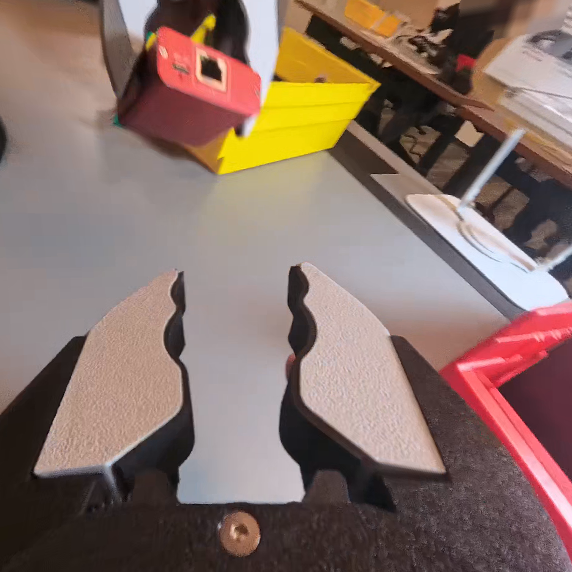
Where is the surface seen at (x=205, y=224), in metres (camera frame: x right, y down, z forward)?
(-0.076, -0.057, 0.305)

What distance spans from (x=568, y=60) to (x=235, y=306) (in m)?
0.469

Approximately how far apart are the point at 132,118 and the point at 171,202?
0.446 feet

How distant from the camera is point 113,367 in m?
0.077

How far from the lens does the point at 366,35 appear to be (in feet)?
6.282

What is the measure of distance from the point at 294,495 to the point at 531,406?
8.43 inches

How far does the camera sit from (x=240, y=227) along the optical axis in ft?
1.063

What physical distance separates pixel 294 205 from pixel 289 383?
0.336 m

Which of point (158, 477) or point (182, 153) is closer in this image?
point (158, 477)

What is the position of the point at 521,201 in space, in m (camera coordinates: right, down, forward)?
(1.645, -0.606, 2.732)

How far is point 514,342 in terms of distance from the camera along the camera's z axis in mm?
236

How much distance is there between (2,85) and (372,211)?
44.0 centimetres

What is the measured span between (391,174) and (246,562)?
619 millimetres

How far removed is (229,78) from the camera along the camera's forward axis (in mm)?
171

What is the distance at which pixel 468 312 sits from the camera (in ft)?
1.304

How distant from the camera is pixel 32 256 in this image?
0.669 feet

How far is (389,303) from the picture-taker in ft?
1.138

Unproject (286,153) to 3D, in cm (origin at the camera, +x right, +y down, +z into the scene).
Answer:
(-0.4, -17.3, 45.3)

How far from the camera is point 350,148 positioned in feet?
1.976
